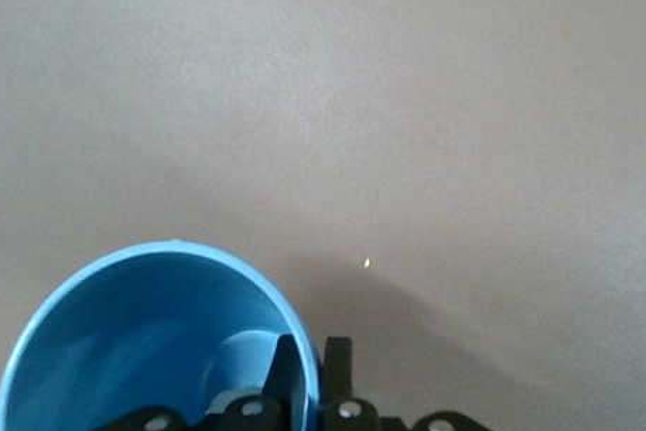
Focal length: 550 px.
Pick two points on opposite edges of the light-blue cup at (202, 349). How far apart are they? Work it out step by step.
Real span ≈ 7.7 cm
Edges: (8, 361), (308, 343)
Span in pixels = √((308 - 8)² + (361 - 343)²) = 301 px
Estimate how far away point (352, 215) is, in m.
0.235
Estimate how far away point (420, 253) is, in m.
0.232
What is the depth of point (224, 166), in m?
0.243
